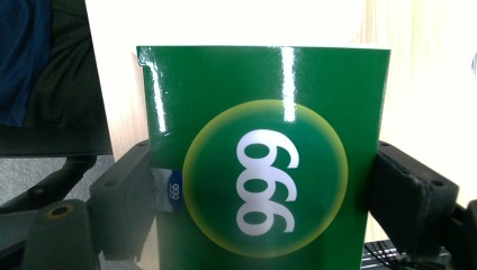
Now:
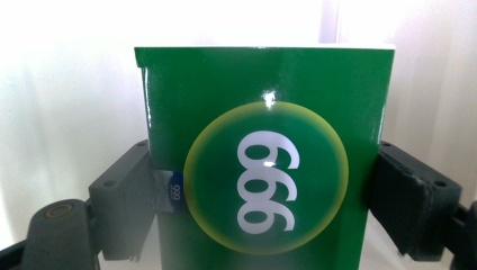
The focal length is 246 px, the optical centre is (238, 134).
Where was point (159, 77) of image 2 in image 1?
moved
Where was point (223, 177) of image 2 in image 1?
moved
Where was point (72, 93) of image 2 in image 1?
[114, 22]
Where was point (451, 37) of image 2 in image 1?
out of view
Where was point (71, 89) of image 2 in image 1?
[113, 19]
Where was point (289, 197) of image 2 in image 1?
moved
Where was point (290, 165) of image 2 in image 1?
moved
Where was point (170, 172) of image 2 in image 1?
moved
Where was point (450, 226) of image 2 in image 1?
on the gripper
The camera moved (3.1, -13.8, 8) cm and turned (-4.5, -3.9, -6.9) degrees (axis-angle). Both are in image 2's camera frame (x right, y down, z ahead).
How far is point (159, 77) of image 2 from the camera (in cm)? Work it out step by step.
Match in image 1: it moved, so can't triangulate
Depth by eye ≈ 7.2 cm
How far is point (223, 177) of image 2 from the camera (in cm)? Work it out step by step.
Match in image 1: it moved, so can't triangulate
Depth by eye ≈ 7.8 cm
